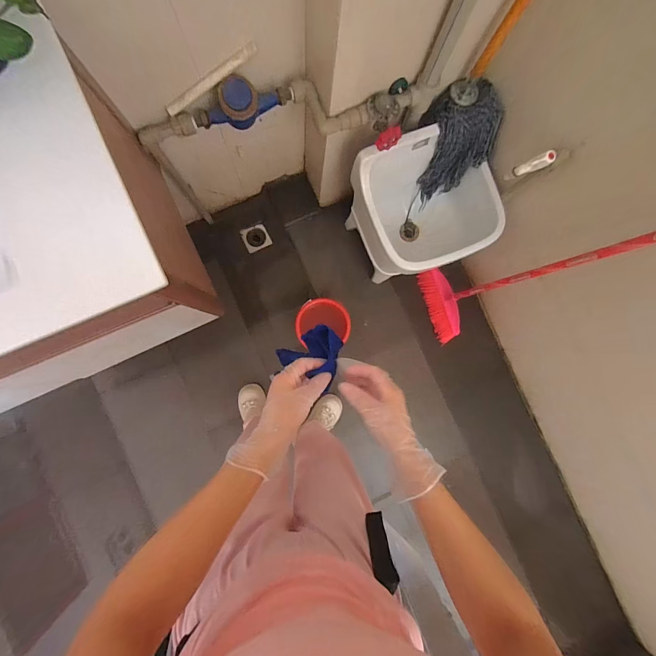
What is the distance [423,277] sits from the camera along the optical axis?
4.300 feet

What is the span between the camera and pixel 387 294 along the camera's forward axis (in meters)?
1.358

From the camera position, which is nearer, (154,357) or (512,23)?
(512,23)

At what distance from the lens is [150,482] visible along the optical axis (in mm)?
1300

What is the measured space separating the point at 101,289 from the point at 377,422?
537mm

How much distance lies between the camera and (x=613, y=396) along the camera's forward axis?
38.60 inches

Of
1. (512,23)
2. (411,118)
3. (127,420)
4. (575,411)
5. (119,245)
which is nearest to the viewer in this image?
(119,245)

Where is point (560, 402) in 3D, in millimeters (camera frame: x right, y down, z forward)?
(848, 272, 1174)

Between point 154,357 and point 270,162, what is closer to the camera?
point 270,162

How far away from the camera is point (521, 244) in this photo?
1.023 m

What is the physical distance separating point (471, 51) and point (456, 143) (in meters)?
0.191

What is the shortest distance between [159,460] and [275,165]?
1234 mm

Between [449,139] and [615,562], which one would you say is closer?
[449,139]

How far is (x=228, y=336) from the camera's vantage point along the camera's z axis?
1315 millimetres

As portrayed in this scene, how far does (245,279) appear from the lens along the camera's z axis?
1.310 m

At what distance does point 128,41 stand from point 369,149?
0.530m

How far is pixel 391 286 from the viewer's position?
1.342 meters

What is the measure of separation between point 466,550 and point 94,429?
1.395 meters

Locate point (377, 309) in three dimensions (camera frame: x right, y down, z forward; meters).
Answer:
(0.214, -0.081, 1.390)

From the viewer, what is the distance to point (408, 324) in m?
1.346

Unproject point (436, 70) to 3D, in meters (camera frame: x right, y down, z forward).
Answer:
(0.241, -0.573, 0.716)

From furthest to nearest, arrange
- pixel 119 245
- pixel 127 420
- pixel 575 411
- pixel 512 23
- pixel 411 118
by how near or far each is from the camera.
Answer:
pixel 127 420, pixel 575 411, pixel 411 118, pixel 512 23, pixel 119 245

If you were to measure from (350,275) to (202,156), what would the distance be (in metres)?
0.693
